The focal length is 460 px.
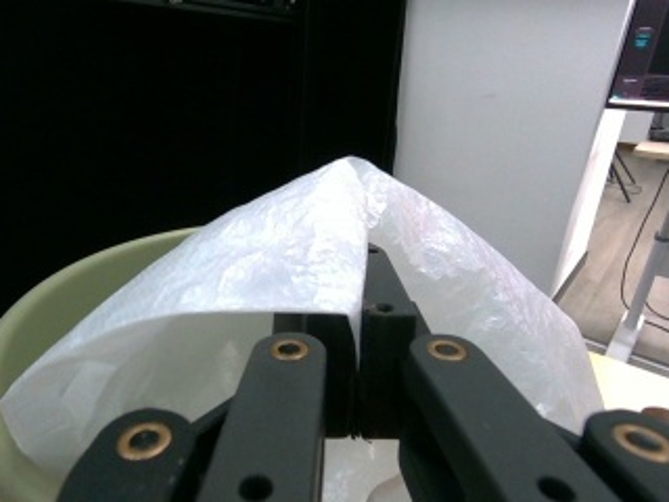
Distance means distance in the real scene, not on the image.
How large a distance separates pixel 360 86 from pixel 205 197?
712 mm

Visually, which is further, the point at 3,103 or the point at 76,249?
the point at 76,249

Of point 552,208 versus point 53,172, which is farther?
point 552,208

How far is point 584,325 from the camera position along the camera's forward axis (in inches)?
72.52

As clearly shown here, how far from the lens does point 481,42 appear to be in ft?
5.557

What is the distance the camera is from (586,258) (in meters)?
2.463

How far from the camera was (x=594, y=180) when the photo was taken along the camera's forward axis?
1.947 meters

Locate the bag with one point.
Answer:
(318, 260)

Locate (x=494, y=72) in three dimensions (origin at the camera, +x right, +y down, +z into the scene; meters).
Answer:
(0.581, -0.655, 1.705)

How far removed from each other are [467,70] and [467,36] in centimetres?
11.7

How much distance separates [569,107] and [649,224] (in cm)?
189.1

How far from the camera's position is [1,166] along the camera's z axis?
1.012 metres

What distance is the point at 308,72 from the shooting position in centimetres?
153.1

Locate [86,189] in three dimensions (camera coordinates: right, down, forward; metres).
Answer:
(-0.680, -0.169, 1.195)

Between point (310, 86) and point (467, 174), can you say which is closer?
point (310, 86)

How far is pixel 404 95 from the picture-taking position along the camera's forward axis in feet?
6.283

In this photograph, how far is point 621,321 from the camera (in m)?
1.820

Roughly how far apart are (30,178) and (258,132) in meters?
0.754
